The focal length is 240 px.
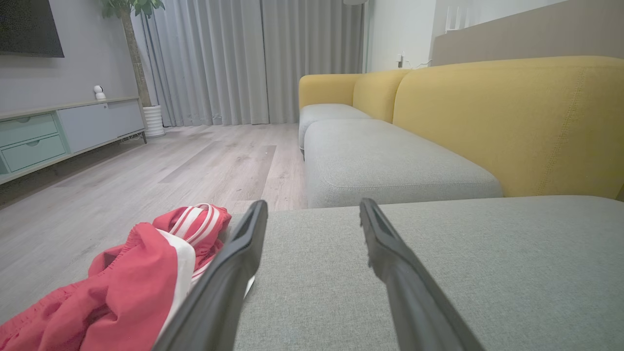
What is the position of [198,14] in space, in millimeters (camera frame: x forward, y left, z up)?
(3134, 1530, 2328)

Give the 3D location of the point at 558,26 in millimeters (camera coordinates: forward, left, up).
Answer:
(819, -920, 596)

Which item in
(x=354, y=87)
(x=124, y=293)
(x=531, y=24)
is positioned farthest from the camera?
(x=354, y=87)

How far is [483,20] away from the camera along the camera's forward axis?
1460 millimetres

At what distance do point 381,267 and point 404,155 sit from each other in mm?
795

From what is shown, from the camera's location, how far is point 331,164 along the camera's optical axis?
799mm

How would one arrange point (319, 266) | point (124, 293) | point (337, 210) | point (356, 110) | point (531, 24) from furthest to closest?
point (356, 110) → point (531, 24) → point (337, 210) → point (319, 266) → point (124, 293)

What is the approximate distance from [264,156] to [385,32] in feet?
6.191

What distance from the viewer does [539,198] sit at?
1.704ft

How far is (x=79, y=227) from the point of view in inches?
43.13

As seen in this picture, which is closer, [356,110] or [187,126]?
[356,110]

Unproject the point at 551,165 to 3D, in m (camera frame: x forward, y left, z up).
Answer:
(0.616, -0.648, 0.056)

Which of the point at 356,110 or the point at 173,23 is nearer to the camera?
the point at 356,110

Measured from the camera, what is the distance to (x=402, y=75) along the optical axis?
1609 mm

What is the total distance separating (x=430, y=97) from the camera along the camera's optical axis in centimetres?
117.9

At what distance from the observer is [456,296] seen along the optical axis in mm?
260

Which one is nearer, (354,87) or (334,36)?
(354,87)

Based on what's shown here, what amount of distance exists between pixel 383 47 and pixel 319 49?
3.744ft

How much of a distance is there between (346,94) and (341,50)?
113.7 cm

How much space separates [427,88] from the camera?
120.1 cm

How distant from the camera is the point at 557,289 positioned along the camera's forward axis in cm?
26.0

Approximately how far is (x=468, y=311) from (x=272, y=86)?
3.775 metres

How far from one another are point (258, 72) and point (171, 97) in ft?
4.460
